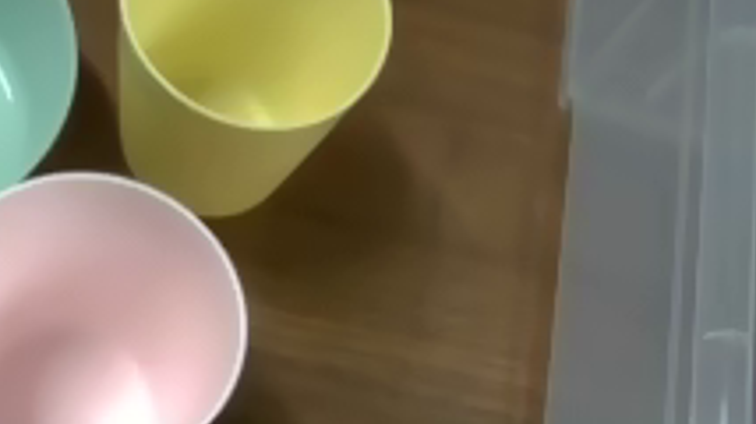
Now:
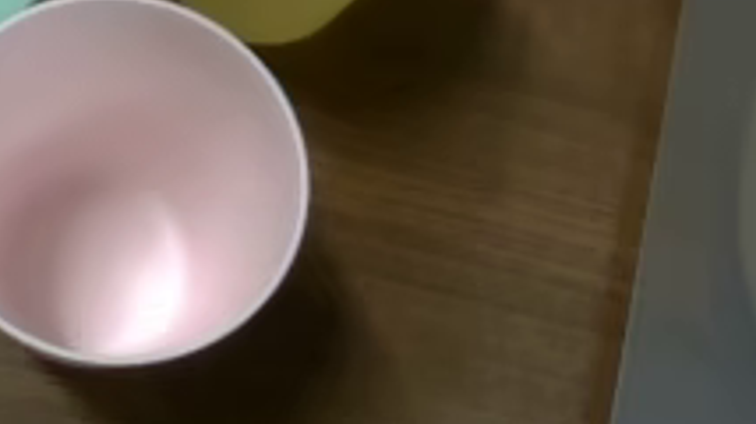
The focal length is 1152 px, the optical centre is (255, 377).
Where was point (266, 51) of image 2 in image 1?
[212, 220]
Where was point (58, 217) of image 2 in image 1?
[37, 366]
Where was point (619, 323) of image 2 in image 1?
out of view
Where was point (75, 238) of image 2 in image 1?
[52, 384]
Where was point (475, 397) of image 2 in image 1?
out of view
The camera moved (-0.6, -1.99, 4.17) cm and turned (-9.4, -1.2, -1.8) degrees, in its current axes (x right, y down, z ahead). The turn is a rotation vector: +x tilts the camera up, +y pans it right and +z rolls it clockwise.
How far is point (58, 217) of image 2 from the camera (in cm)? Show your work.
Match in image 1: (37, 366)
Lens distortion: small
Without the rotation = (37, 366) rotated by (9.4, 1.2, 1.8) degrees = (62, 169)
Shift in y = 169 − 217 = -48 px
Pixels from centre = 169 − 377 = -208 px
Depth = (focal length × move down − pixels from centre × move ahead) / shift = (1152 × (-1.99) − (-208) × 4.17) / (-48) = (-2292.48 − (-867.36)) / (-48) = -1425.12 / (-48) = 29.7 cm
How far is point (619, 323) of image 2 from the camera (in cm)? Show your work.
Match in image 1: out of view, so can't triangulate
Estimated depth ≈ 33.8 cm
